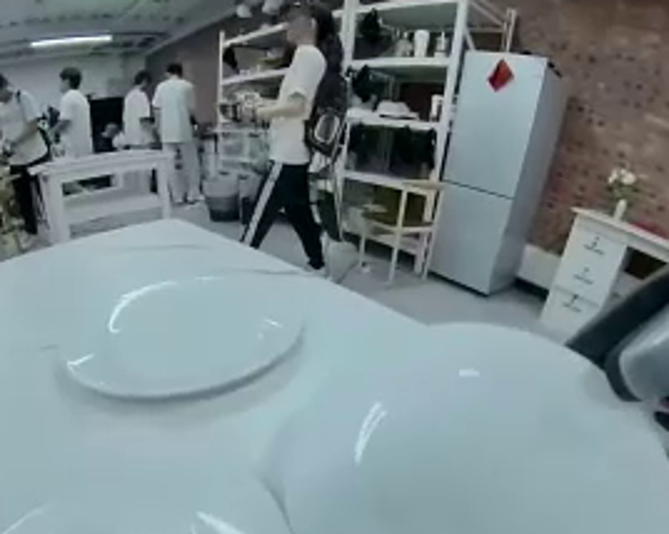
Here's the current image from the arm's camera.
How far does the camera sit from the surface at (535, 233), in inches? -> 107.5 inches.
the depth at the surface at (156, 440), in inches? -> 6.0 inches.
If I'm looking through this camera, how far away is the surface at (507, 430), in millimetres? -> 131 millimetres.
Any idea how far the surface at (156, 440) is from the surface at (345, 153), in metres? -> 3.178 metres.
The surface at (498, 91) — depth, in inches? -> 89.3 inches.
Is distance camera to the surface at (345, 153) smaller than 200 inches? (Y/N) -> Y.
